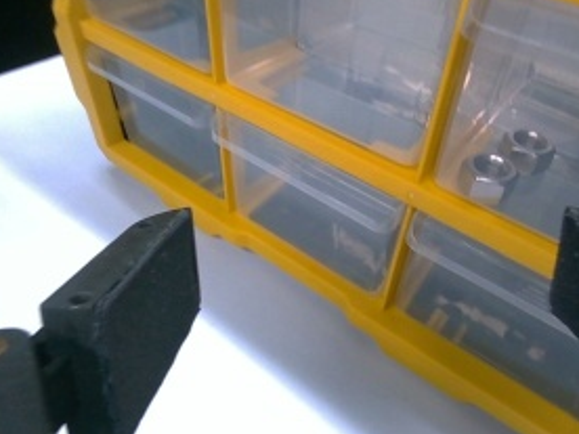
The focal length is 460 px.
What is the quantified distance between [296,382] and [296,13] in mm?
186

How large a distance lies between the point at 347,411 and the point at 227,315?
9.0 cm

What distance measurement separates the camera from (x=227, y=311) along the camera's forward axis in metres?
0.284

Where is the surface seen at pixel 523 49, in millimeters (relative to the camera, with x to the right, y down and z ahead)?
(72, -52, 132)

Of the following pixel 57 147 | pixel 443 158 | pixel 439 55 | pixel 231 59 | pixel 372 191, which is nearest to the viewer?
pixel 439 55

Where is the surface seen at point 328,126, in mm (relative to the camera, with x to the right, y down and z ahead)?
(19, -42, 212)

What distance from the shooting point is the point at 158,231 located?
88mm

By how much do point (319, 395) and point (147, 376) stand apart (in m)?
0.184

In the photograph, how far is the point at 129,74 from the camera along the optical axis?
289 mm

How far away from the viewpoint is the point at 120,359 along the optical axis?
0.072 meters

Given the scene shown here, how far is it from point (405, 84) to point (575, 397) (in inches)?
6.53

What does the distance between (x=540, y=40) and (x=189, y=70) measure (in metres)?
0.184

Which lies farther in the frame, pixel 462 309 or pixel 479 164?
pixel 462 309

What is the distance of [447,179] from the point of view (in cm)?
18.0

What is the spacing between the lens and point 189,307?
0.097 meters

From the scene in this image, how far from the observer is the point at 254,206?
294mm

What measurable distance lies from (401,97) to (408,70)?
0.47 inches

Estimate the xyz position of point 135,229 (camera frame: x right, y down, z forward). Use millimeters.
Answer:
(-29, 2, 91)

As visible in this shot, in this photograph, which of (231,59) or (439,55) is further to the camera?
(231,59)

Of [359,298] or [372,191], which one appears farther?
[359,298]

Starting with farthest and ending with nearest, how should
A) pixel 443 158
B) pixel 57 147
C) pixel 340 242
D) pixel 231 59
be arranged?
1. pixel 57 147
2. pixel 340 242
3. pixel 231 59
4. pixel 443 158

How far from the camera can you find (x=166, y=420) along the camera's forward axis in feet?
0.781

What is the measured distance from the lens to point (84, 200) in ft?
1.155
